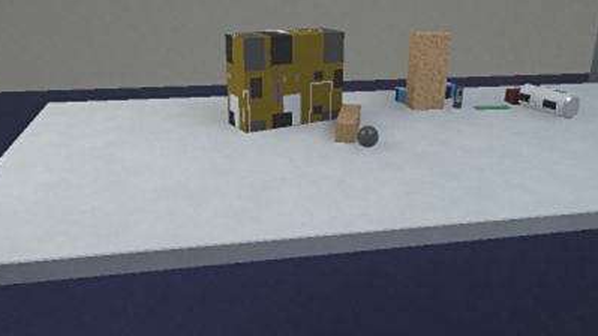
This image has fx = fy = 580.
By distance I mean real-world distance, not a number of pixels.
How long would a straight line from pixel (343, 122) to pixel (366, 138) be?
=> 6.3 cm.
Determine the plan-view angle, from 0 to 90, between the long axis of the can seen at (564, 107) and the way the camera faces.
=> 25 degrees.
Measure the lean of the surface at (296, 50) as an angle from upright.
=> 0 degrees.
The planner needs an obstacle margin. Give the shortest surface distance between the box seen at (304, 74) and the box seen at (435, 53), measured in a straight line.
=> 17.9 cm.
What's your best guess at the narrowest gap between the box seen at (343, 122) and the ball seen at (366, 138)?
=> 1.0 cm.
